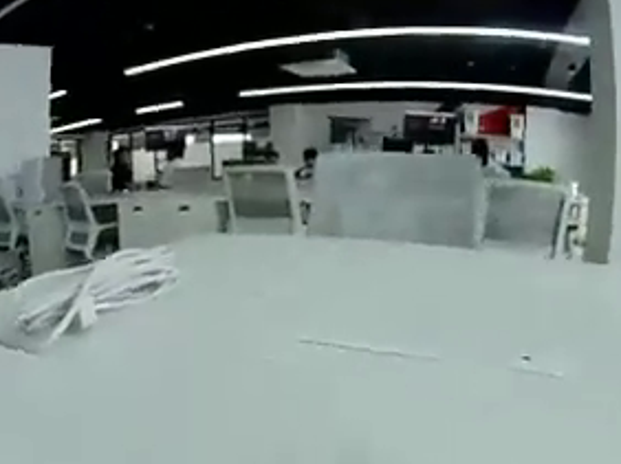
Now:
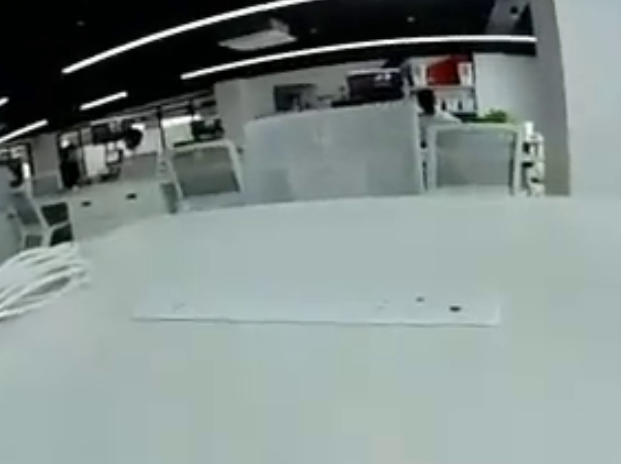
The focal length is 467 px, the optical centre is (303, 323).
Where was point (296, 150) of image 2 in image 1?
[356, 188]
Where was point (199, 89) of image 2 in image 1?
[254, 108]
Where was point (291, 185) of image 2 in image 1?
[346, 221]
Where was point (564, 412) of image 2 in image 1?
[617, 444]
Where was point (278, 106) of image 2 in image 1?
[333, 138]
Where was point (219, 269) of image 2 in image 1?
[308, 295]
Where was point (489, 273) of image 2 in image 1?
[551, 330]
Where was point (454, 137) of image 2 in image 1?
[507, 194]
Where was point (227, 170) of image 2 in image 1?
[283, 196]
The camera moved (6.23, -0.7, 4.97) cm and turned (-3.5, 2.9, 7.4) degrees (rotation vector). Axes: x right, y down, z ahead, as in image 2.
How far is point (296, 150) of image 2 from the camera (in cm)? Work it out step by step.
In image 1: (356, 188)
Lens distortion: too large to triangulate
Depth ≈ 111.9 cm
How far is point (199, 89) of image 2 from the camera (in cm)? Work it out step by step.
In image 1: (254, 108)
Lens distortion: too large to triangulate
Depth ≈ 452.0 cm
